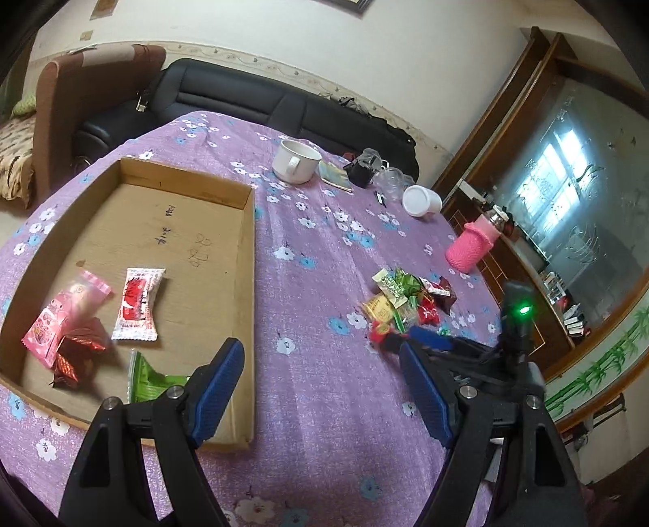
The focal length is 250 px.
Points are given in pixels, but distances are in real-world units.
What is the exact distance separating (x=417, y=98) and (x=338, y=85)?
0.575m

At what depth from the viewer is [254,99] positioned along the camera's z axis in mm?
1146

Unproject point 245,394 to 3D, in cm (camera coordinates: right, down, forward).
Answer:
(-5.1, 7.9, 14.7)

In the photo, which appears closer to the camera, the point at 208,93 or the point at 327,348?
the point at 327,348

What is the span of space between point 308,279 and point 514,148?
5.657 ft

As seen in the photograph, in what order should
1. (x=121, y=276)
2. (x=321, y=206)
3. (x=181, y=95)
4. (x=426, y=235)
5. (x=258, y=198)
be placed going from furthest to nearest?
(x=181, y=95) > (x=426, y=235) > (x=321, y=206) > (x=258, y=198) > (x=121, y=276)

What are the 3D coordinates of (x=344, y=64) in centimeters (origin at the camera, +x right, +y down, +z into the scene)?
(15.0, -136.4, 120.0)

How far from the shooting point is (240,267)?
242 millimetres

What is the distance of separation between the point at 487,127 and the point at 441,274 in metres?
1.546

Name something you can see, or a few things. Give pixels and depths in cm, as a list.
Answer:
- cardboard tray (248, 243): 24.7 cm

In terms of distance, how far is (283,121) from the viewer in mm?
1230

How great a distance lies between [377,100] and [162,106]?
4.541 feet

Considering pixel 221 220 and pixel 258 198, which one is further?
pixel 258 198

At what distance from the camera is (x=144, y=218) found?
9.00 inches

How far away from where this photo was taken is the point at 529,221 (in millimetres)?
1070

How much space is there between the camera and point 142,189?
256mm

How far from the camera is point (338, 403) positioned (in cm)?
20.2

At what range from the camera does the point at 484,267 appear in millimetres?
1054
